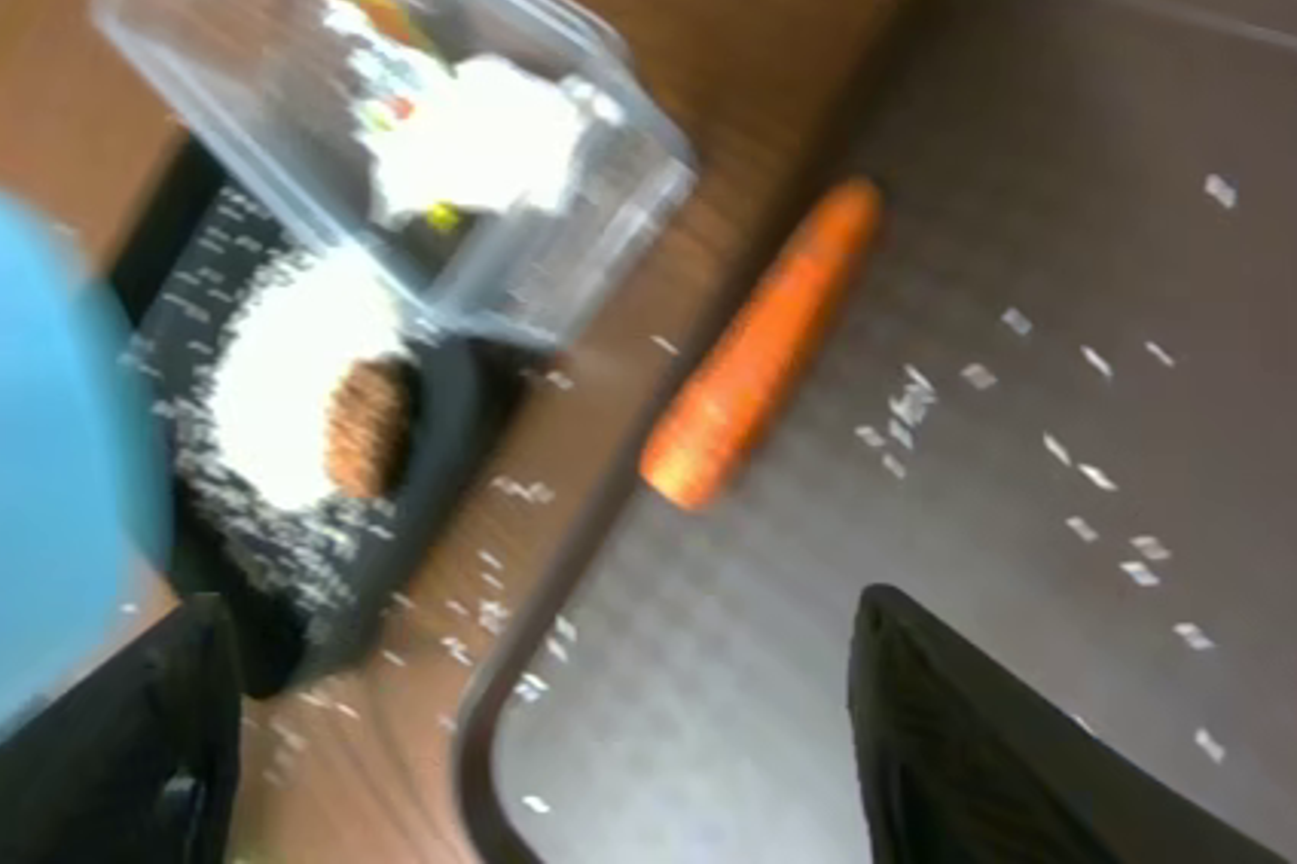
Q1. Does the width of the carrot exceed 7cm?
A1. No.

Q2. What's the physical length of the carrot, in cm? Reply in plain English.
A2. It's about 13.6cm long.

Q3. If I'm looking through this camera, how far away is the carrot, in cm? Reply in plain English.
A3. About 35.7cm from the camera.

